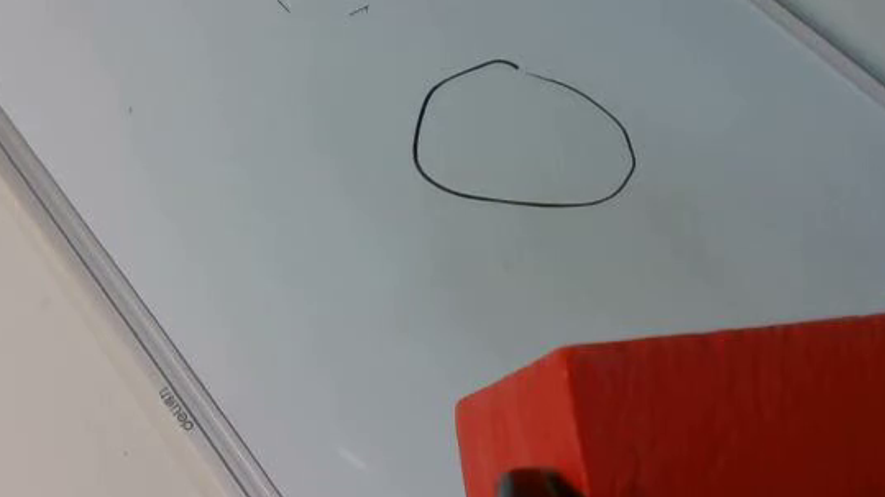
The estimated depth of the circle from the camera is 49.3 cm.
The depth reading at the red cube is 11.4 cm.
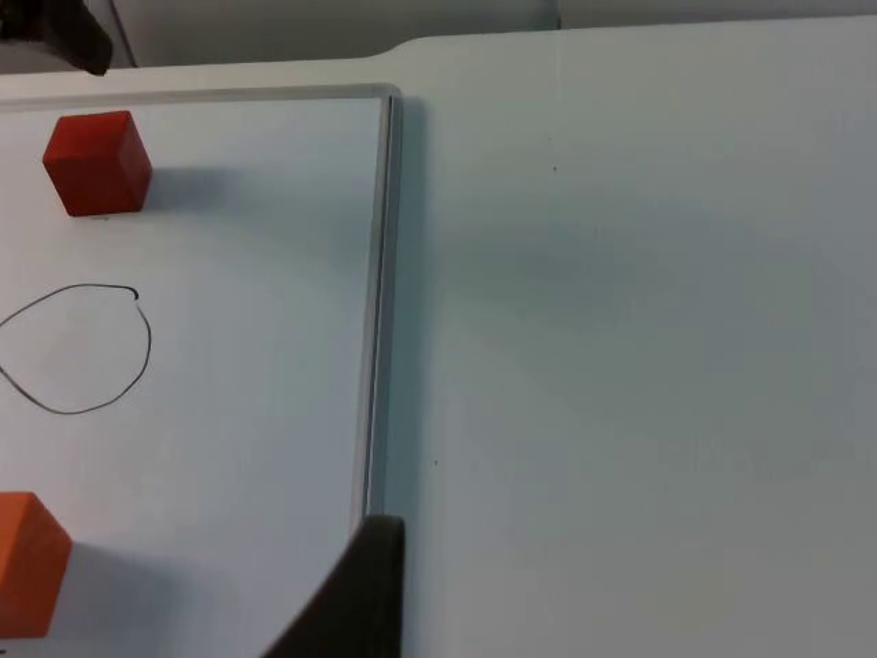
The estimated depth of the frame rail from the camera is 51.3 cm.
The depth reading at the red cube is 54.9 cm.
